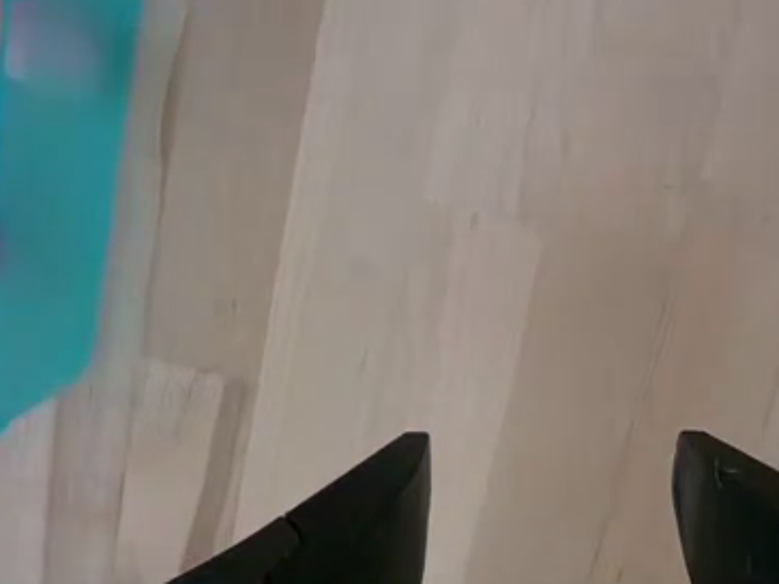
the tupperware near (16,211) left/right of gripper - left
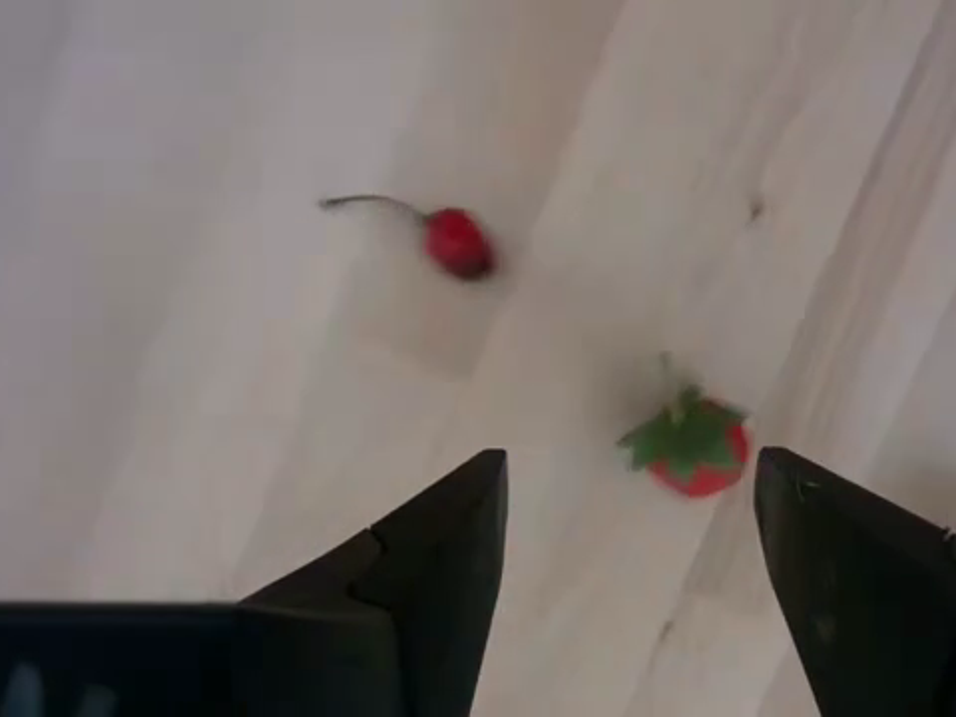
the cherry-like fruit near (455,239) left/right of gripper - left
